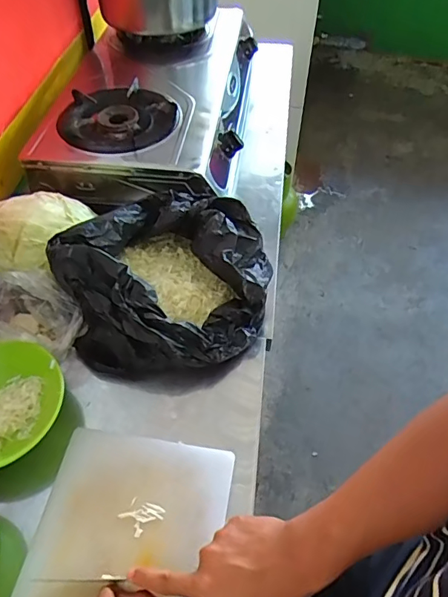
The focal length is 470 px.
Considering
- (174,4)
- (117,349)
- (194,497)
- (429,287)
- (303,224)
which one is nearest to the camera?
(194,497)

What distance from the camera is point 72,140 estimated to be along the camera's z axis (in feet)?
2.709

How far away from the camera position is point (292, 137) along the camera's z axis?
175.1 centimetres

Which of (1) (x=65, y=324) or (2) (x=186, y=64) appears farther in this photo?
(2) (x=186, y=64)

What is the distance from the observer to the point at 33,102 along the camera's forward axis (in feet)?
3.072

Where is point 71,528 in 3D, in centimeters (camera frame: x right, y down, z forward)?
(-17.1, 25.8, 52.8)

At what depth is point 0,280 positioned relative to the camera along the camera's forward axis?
0.653 metres

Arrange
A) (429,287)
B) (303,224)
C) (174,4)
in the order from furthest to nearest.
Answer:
(303,224) → (429,287) → (174,4)

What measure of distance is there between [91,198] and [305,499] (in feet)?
3.244

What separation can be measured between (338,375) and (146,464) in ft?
3.516

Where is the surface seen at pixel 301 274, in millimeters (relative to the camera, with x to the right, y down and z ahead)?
(293, -91, 1790)

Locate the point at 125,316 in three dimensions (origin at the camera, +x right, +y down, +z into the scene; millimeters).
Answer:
(-128, 24, 612)

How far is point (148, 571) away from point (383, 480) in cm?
24.5

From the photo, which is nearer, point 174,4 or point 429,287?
point 174,4

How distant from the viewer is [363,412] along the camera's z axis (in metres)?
1.464

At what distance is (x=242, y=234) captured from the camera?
2.265ft

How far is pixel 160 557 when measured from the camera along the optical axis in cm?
51.5

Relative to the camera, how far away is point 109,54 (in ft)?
3.570

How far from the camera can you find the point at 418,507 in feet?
1.280

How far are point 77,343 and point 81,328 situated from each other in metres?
0.027

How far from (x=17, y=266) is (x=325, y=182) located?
1.710 m

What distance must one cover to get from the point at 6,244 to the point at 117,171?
0.728 feet

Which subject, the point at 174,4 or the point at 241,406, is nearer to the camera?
the point at 241,406
